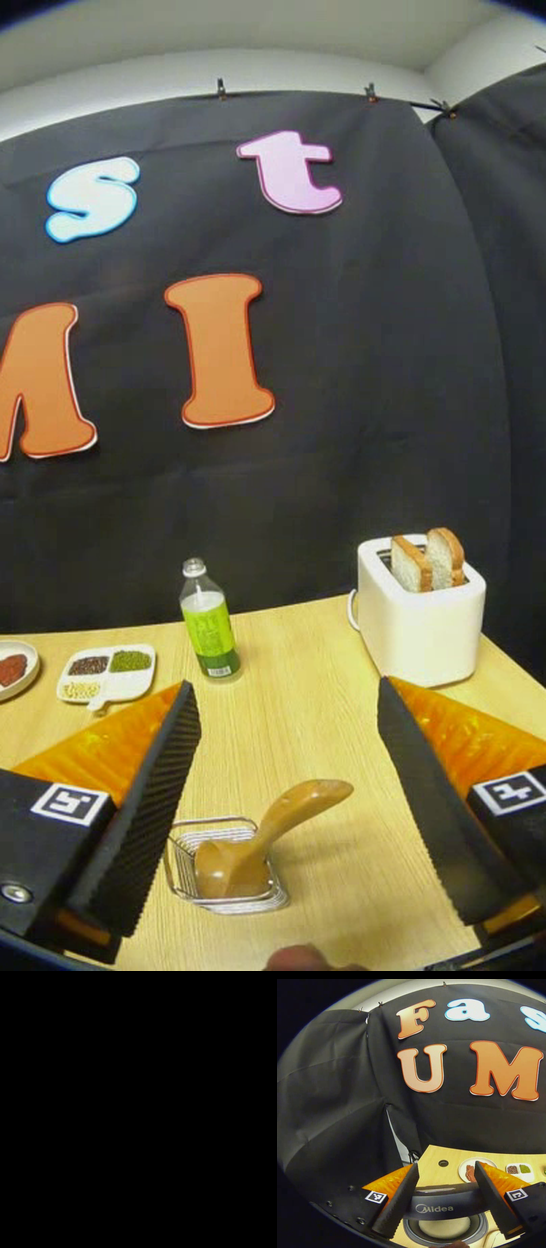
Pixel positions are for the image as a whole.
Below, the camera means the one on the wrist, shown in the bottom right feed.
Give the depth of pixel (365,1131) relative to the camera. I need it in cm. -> Approx. 79.9 centimeters.
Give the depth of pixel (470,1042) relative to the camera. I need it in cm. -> Approx. 40.6 centimeters.
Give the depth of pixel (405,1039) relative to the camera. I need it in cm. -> Approx. 60.9 centimeters.
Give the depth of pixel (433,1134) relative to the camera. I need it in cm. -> Approx. 79.8 centimeters.
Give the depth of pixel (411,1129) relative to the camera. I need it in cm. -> Approx. 99.7 centimeters.
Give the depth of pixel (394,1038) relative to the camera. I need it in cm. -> Approx. 64.9 centimeters.
